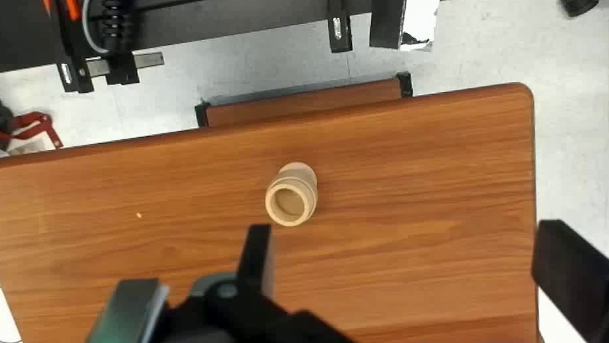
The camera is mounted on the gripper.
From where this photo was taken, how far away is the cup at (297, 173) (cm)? The camera is separated from the cup at (297, 173) by 44.4 cm.
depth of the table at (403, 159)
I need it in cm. The table at (403, 159) has a depth from the camera of 46.8 cm.
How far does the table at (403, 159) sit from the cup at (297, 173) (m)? The cup at (297, 173) and the table at (403, 159) are 0.106 m apart.
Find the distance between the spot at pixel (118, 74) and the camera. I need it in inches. The estimated depth of the spot at pixel (118, 74) from the camera is 22.3 in.
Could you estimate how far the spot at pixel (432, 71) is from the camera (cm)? From where the picture was taken, the spot at pixel (432, 71) is about 113.5 cm away.
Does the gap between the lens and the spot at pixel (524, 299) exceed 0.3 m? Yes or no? Yes.
